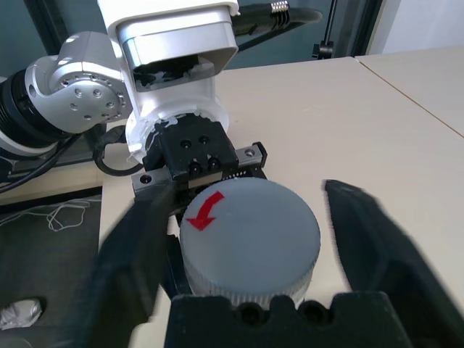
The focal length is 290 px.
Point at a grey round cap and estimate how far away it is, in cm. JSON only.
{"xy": [250, 235], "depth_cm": 10.8}
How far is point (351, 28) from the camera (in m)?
1.509
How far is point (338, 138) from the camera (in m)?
0.488
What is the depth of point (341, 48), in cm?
158.4
